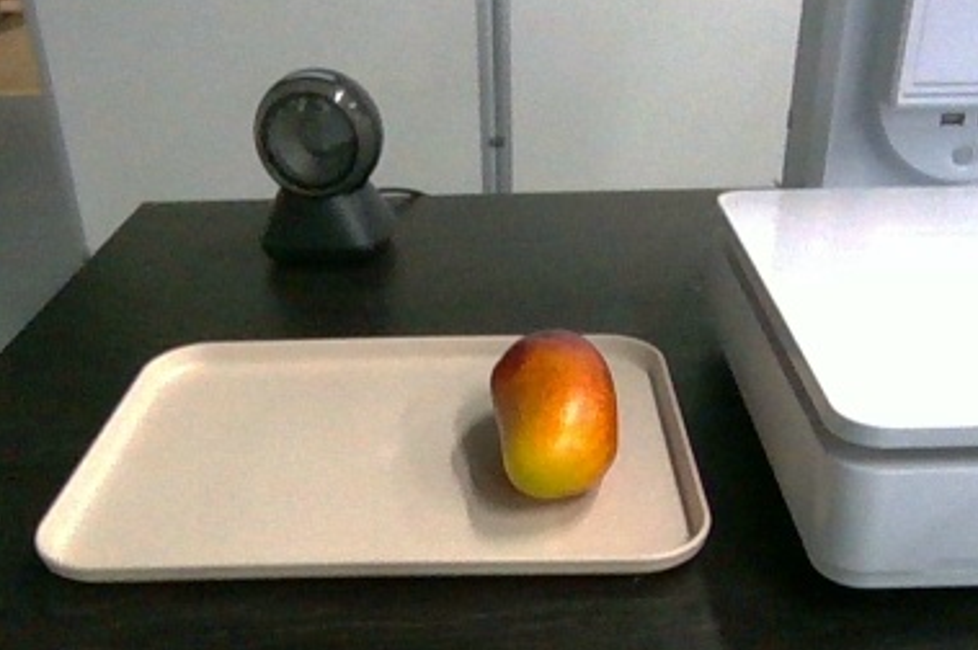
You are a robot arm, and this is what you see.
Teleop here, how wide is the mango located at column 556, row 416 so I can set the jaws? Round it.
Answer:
Approximately 6 cm
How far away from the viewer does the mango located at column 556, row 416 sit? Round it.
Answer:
Approximately 47 cm
